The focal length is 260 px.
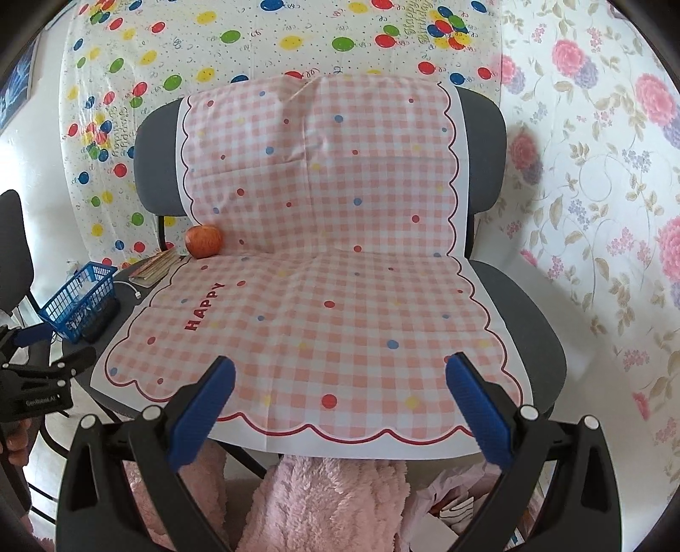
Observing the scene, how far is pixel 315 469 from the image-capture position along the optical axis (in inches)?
9.02

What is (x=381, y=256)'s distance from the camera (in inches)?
19.20

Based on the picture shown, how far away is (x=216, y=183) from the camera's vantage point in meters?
0.44

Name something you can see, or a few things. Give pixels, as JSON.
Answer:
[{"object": "bin", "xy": [450, 505]}]

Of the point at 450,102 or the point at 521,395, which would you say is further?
the point at 450,102

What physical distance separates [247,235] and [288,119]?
245mm

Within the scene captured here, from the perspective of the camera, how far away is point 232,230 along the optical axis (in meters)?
0.51

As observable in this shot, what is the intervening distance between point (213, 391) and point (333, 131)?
0.45 metres

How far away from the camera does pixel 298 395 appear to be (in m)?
0.25

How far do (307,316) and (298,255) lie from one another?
20.0 centimetres

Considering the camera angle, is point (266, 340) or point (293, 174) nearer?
point (266, 340)

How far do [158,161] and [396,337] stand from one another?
58.7 cm

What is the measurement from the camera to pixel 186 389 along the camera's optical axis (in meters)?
0.08

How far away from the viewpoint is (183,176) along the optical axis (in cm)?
44.0

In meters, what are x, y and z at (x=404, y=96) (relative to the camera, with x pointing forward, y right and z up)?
(0.380, 0.121, 0.353)

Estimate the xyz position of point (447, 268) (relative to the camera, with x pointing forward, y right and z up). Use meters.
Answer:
(0.452, 0.199, 0.033)

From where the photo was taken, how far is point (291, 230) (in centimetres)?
50.0
